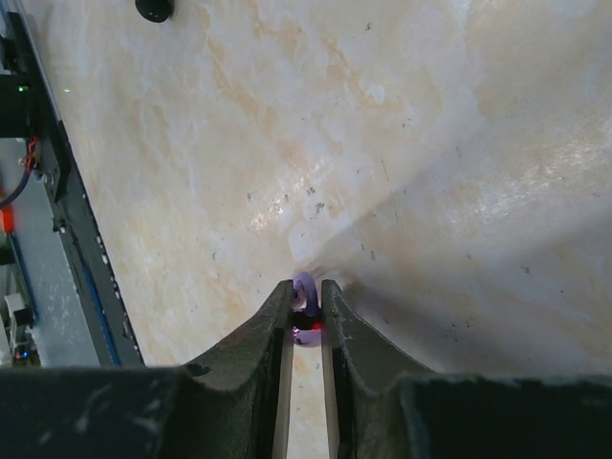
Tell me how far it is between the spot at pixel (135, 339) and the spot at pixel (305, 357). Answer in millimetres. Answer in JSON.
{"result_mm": 231}

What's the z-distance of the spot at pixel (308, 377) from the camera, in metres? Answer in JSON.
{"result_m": 0.177}

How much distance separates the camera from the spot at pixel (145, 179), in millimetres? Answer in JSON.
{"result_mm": 272}

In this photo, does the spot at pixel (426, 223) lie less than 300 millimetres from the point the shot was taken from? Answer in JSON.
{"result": true}

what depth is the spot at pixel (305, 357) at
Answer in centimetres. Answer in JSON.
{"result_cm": 17.6}

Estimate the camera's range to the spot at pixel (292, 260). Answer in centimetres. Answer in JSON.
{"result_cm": 17.1}

